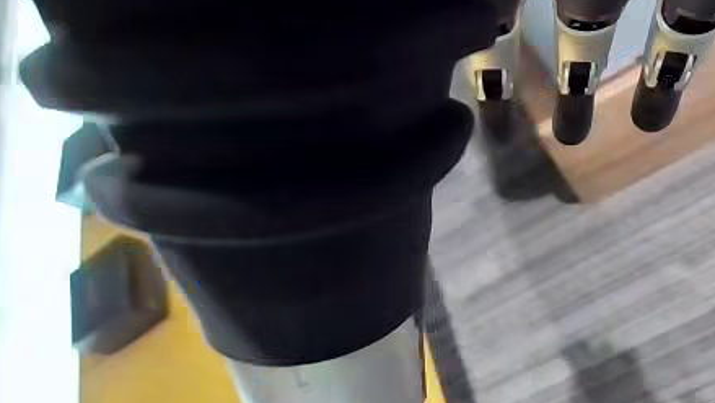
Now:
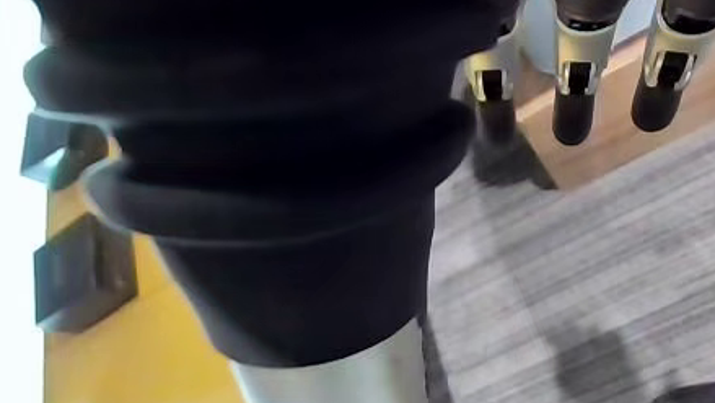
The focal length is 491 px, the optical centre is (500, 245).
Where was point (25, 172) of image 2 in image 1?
[60, 197]
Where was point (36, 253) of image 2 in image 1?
[72, 275]
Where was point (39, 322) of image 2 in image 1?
[75, 342]
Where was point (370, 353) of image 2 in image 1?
on the gripper
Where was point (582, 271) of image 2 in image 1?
[608, 285]
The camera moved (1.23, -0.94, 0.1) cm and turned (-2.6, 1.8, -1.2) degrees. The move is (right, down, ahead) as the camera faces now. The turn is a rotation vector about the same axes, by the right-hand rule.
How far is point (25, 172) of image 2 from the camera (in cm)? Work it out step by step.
Match in image 1: (60, 197)
Lens distortion: small
Without the rotation = (60, 197) rotated by (2.6, -1.8, 1.2) degrees = (30, 163)
Disparity in y = 163 − 172 = -9 px, too small to triangulate
Depth ≈ 72.7 cm
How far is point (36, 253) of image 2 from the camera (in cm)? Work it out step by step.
Match in image 1: (72, 275)
Lens distortion: small
Without the rotation = (72, 275) rotated by (2.6, -1.8, 1.2) degrees = (44, 244)
Disparity in y = 244 − 253 = -9 px, too small to triangulate
Depth ≈ 63.4 cm
